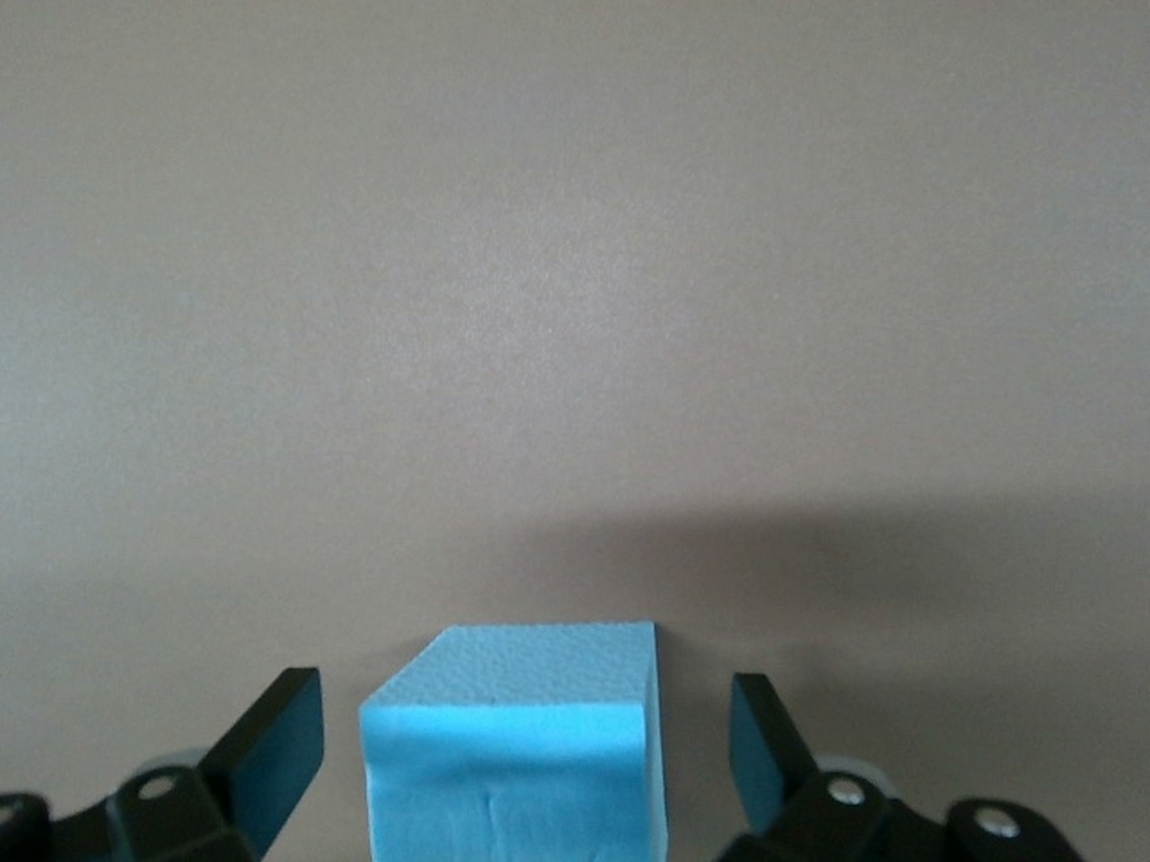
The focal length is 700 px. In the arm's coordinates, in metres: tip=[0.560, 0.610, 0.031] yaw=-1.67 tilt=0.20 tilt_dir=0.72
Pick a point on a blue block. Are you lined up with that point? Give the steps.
Blue block: pixel (513, 749)
Going straight down, the gripper lands at: (533, 686)
Error right in the image ~ 0.003 m
Error up in the image ~ 0.000 m
Image right, in the arm's axes = (cos(yaw), sin(yaw)) = (cos(-1.67), sin(-1.67)) = (-0.099, -0.995)
Image up, in the arm's axes = (-sin(yaw), cos(yaw)) = (0.995, -0.099)
Move = error right * image right + error up * image up = 0.003 * (-0.099, -0.995) + 0.000 * (0.995, -0.099) = (0.000, -0.003) m
New position = tip + move = (0.560, 0.610) + (0.000, -0.003) = (0.560, 0.607) m
Distance to move = sqrt(0.000**2 + (-0.003)**2) = 0.003 m
Lined up (within 0.02 m)? 0.003 < 0.02, so yes
